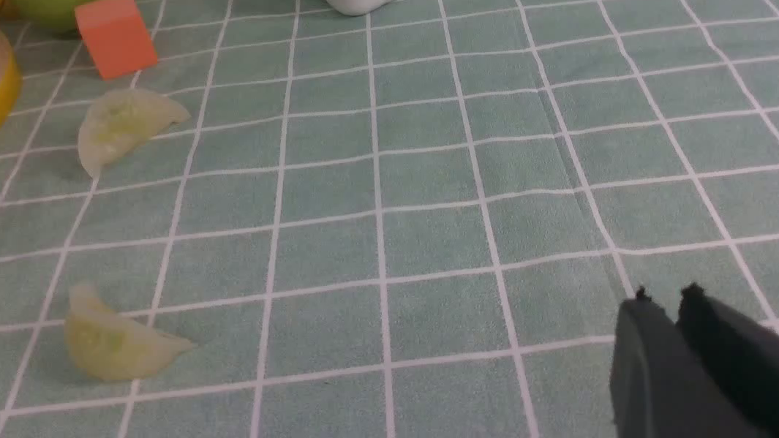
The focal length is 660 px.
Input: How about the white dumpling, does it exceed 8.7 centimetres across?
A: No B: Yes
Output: A: No
